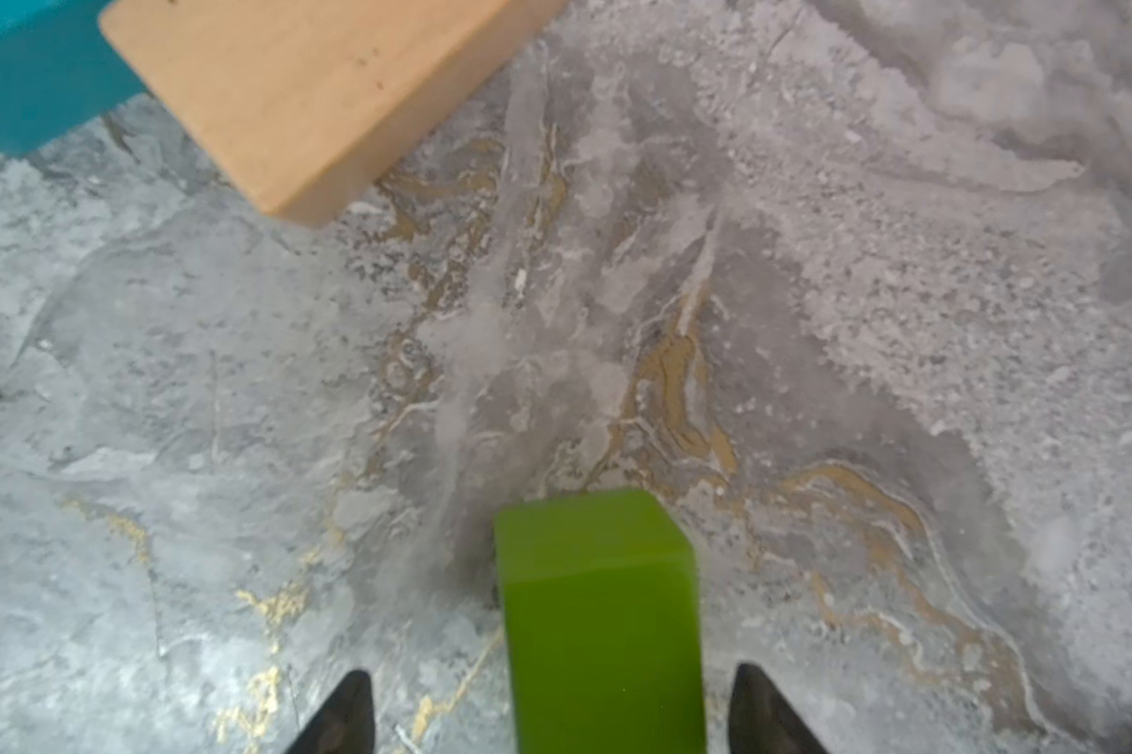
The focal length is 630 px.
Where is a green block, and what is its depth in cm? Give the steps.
Pixel: (597, 559)
Opposite edges: (515, 720), (702, 700)
Apparent span = √((702 − 515)² + (720 − 700)²) = 188 px
True span ≈ 2.6 cm
Depth = focal length × true span / apparent span = 630 × 2.6 / 188 = 8.7 cm
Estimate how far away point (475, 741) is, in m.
0.123
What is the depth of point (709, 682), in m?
0.129
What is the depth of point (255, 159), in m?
0.081
